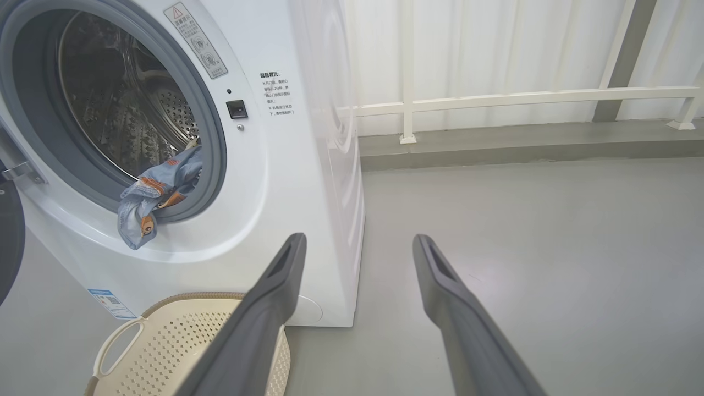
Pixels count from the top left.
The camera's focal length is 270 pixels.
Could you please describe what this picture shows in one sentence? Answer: A two-fingered gripper is in front of an open white front-loading machine with a blue and orange cloth hanging from its door opening, beside a cream basket on a grey floor.
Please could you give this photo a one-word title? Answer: Laundry
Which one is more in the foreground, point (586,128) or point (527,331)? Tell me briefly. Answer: Point (527,331), I think.
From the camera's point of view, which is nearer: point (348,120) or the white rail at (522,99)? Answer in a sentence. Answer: That's point (348,120).
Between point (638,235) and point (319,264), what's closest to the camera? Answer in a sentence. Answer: The nearer one is point (319,264).
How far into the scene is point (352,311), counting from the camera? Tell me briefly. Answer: 0.555 m from the camera.
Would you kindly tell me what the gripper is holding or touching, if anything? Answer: The gripper doesn't appear to be holding anything.
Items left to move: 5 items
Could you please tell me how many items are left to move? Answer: There are 5 items left to move.
